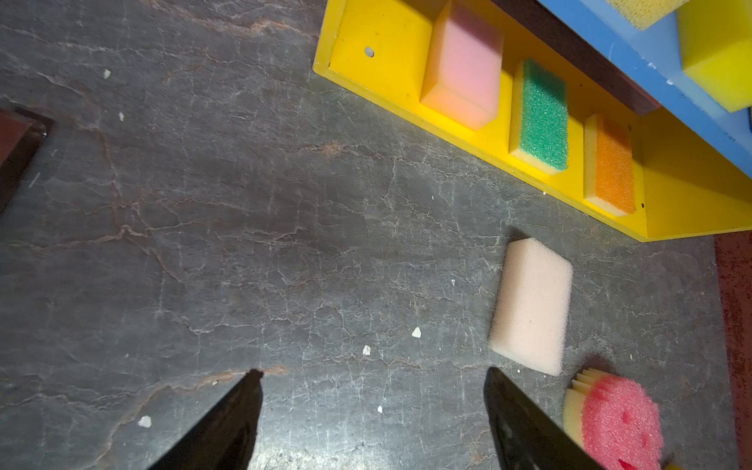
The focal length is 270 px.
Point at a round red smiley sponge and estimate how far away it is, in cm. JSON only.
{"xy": [612, 422], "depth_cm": 25.8}
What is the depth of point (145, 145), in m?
0.180
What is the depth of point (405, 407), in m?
0.219
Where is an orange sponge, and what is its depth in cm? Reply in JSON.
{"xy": [609, 178], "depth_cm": 34.0}
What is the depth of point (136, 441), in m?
0.155
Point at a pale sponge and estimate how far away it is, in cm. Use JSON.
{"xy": [528, 324], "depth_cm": 25.1}
